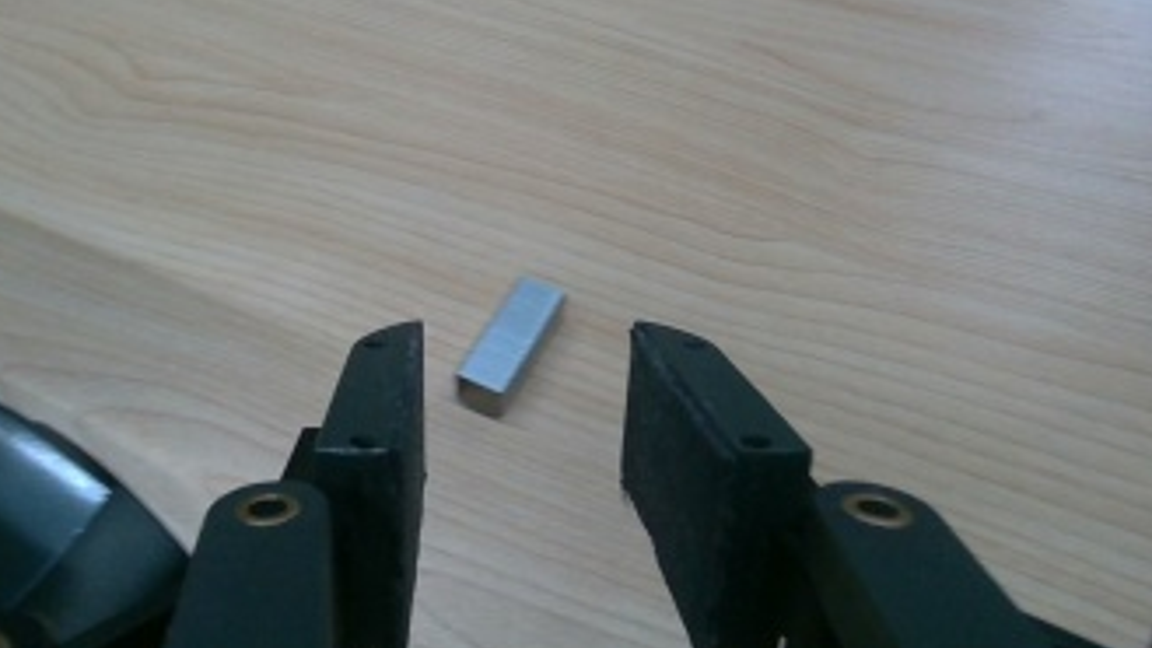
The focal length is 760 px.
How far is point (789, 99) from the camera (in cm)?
25.1
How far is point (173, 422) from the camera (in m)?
0.183
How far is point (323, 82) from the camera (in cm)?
26.6
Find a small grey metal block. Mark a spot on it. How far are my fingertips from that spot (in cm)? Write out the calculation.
Where the fingertips would meet: pixel (525, 379), depth ≈ 11.2 cm
Small grey metal block: pixel (509, 345), depth ≈ 18.1 cm
Forward = object depth − fingertip depth = 18.1 − 11.2 = 6.9 cm
Right of the fingertips ≈ 0.2 cm
Down from the fingertips ≈ -0.4 cm
Straight-line distance = √(forward² + right² + down²) = √(6.9² + 0.2² + (-0.4)²) = 6.9 cm
